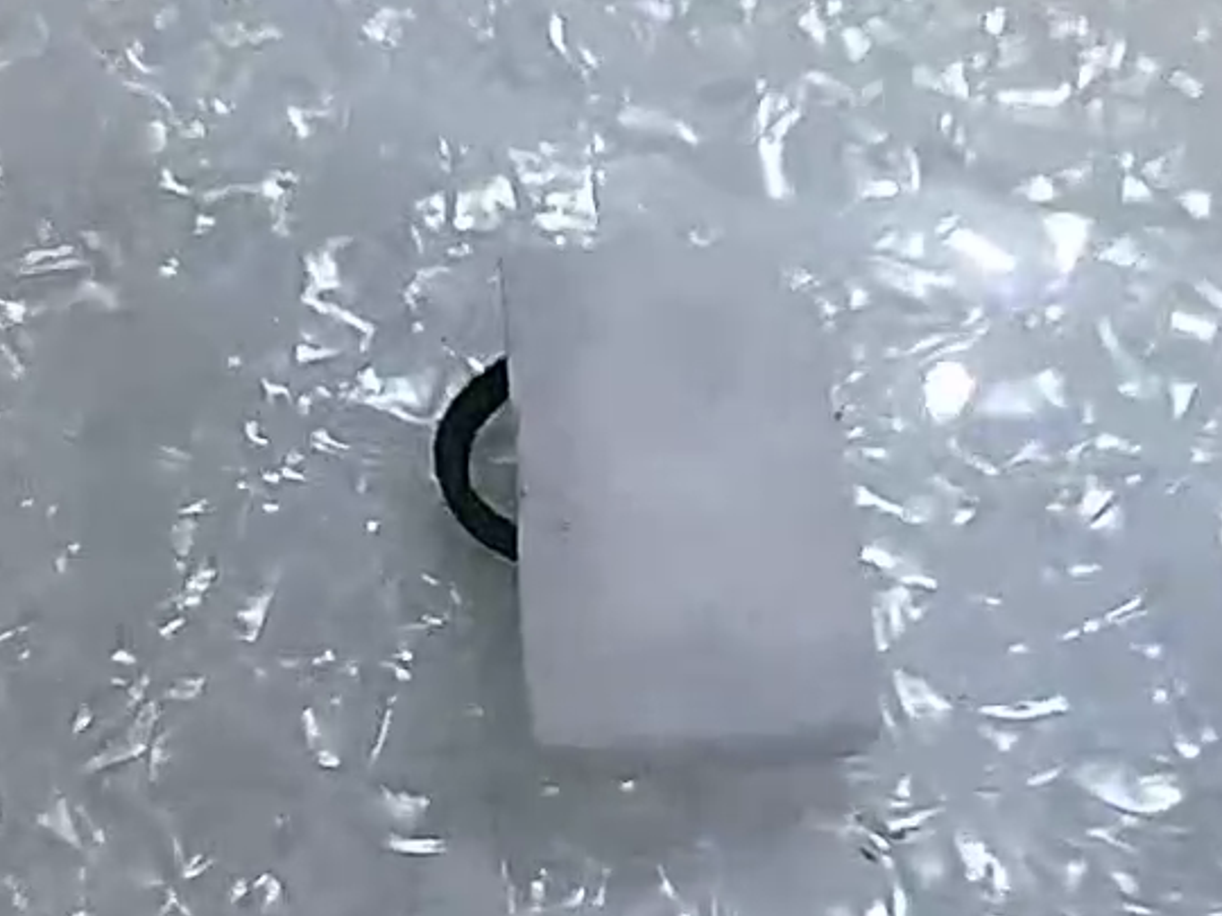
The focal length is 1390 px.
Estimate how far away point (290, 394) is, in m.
0.276
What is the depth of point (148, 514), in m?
0.267
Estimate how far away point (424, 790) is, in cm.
23.8
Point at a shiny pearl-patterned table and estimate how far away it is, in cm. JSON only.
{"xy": [166, 98], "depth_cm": 31.8}
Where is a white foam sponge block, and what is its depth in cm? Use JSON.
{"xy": [686, 505], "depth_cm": 22.9}
